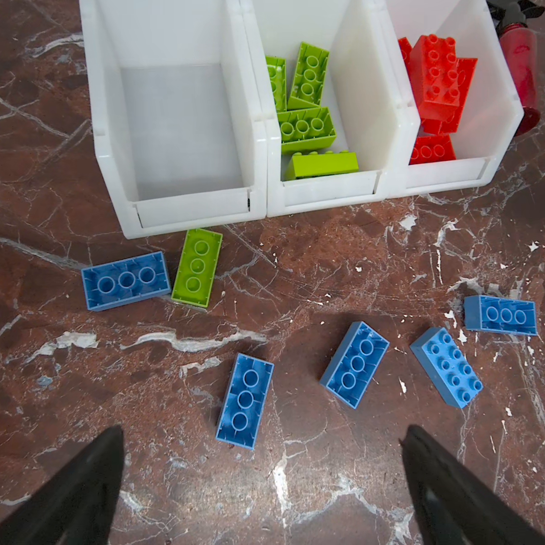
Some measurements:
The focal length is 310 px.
(1) If the blue brick at (362,349) were nudged slightly to the left from the camera's view, would the blue brick at (362,349) and the lime green lego at (193,286) end up further apart or closer together?
Solution: closer together
(2) If the wrist turned the camera toward the blue brick at (362,349), would it be turning left or right?
Solution: right
(3) If your eyes travel down the frame, which of the lime green lego at (193,286) or the blue lego at (250,375) is the final one they meet?
Solution: the blue lego
(4) If you spun the picture half a turn, which of the lime green lego at (193,286) or the blue lego at (250,375) would sit lower in the frame?
Solution: the lime green lego
